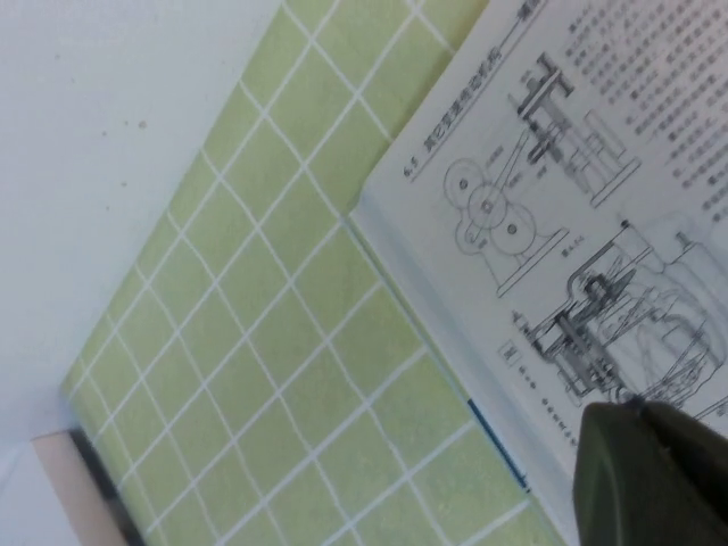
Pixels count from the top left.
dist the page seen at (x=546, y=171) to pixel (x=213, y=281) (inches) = 9
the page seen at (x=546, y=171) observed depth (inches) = 11
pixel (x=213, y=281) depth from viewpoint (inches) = 17
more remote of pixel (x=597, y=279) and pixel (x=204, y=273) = pixel (x=204, y=273)
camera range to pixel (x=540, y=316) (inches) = 12
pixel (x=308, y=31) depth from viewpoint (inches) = 15
